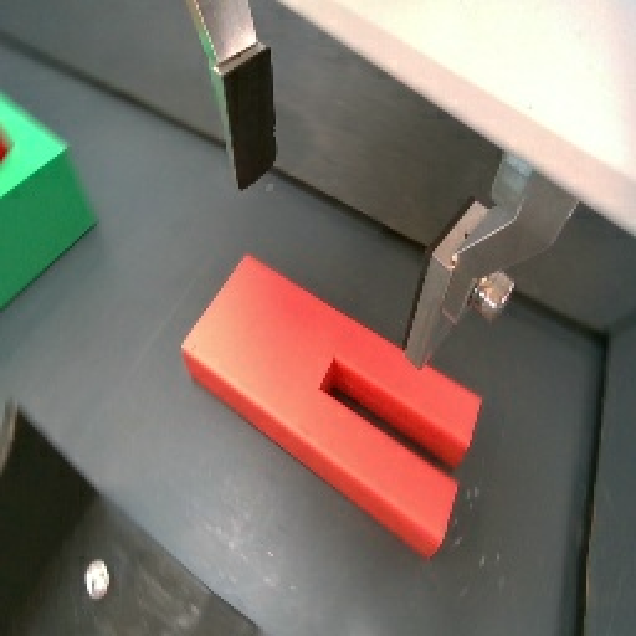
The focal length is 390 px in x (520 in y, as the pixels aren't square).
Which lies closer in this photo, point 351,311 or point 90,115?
point 351,311

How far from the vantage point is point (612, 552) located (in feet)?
0.569

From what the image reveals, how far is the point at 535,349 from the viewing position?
0.242 metres

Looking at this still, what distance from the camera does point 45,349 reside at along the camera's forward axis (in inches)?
9.47

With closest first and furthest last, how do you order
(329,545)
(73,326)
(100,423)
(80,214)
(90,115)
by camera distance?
(329,545) < (100,423) < (73,326) < (80,214) < (90,115)

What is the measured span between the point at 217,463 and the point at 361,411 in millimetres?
83

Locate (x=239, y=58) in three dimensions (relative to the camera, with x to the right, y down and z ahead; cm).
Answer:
(-2.5, -6.8, 13.4)

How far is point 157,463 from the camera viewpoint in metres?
0.208

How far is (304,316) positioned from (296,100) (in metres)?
0.145

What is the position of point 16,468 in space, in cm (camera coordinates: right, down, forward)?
(-11.1, 4.3, 14.5)

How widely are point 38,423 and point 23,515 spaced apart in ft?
0.250

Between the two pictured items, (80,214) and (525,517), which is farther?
(80,214)

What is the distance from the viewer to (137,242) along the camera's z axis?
0.930ft

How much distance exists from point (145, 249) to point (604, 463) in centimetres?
29.8

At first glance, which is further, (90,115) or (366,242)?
(90,115)

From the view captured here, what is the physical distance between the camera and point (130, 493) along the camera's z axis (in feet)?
0.659

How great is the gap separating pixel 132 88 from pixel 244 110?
0.277 metres

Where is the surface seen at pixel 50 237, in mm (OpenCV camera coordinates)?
(-179, -42, 265)

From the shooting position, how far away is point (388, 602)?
179mm

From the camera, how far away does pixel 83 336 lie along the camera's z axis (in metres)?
0.245

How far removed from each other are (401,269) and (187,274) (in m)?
0.149

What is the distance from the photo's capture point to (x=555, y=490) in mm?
202

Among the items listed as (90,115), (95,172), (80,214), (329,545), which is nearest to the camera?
(329,545)
